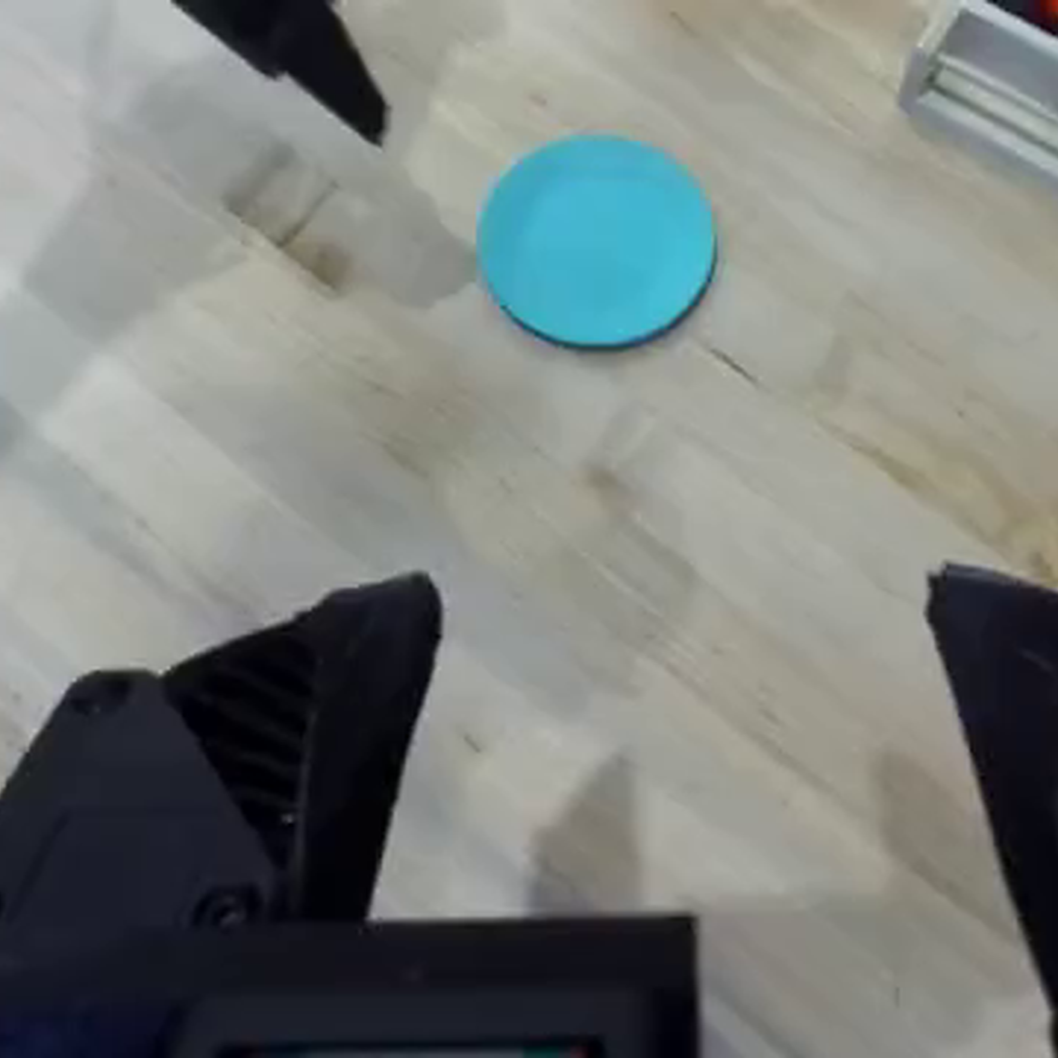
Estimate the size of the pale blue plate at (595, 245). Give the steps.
Actual span: about 11.4 cm
Opposite edges: (480, 242), (715, 242)
Apparent span = 715 - 480 = 235 px
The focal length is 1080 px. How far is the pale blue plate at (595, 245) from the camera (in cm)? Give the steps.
Depth = focal length * actual span / apparent span = 1080 * 11.4 / 235 = 52.4 cm
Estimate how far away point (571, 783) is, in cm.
45.6
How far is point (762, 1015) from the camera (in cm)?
43.3
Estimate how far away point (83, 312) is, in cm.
51.2
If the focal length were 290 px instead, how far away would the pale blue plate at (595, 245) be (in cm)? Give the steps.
Depth = focal length * actual span / apparent span = 290 * 11.4 / 235 = 14.1 cm
